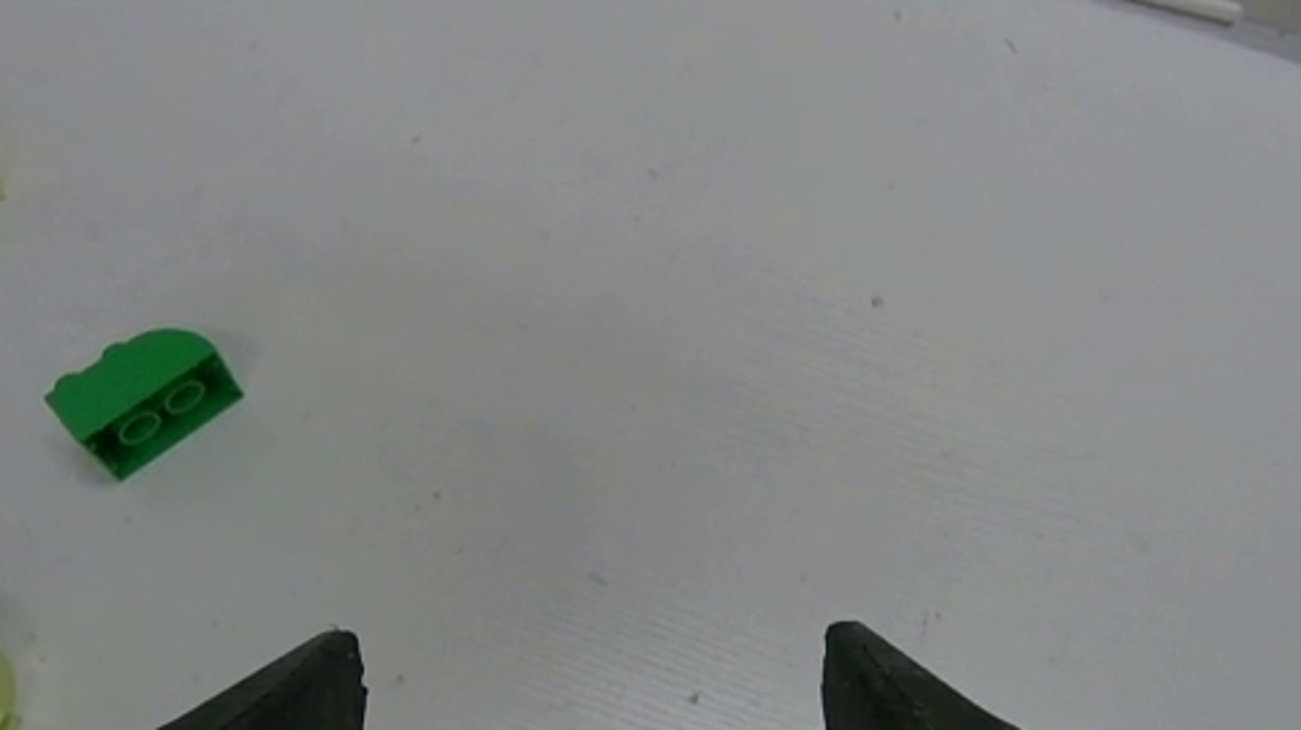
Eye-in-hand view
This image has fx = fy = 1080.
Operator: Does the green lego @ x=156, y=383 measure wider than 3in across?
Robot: Nope
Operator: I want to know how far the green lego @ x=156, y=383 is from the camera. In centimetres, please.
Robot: ~31.2cm
